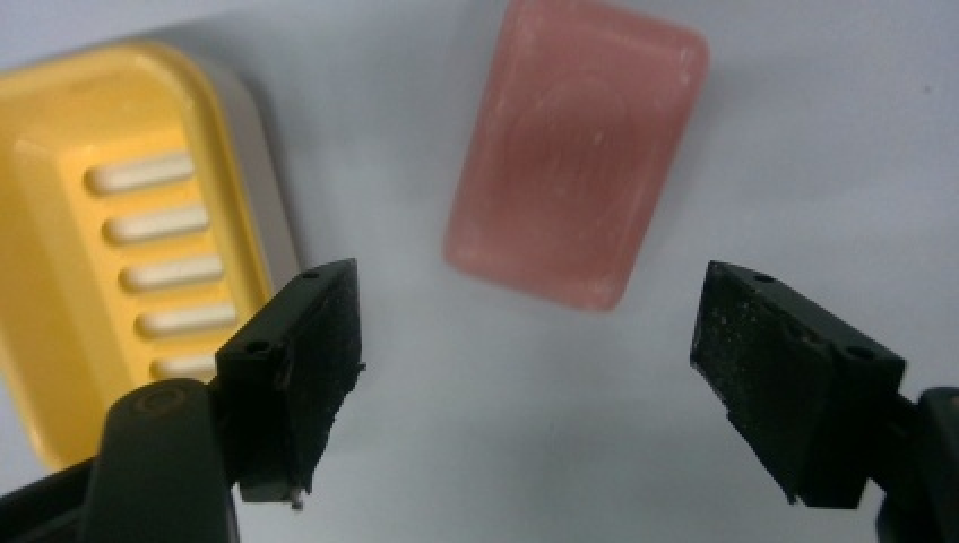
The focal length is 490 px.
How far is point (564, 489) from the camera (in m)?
0.184
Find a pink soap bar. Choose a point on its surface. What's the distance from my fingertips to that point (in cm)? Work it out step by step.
Where the fingertips would meet: at (517, 299), depth ≈ 11.2 cm
Pink soap bar: at (598, 73), depth ≈ 12.0 cm
Ahead = object depth - fingertip depth = 12.0 - 11.2 = 0.8 cm
Right of the fingertips ≈ 2.0 cm
Down from the fingertips ≈ -5.5 cm
Straight-line distance = sqrt(ahead^2 + right^2 + down^2) = sqrt(0.8^2 + 2.0^2 + (-5.5)^2) = 5.9 cm
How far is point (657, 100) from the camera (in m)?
0.120
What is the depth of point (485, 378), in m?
0.176
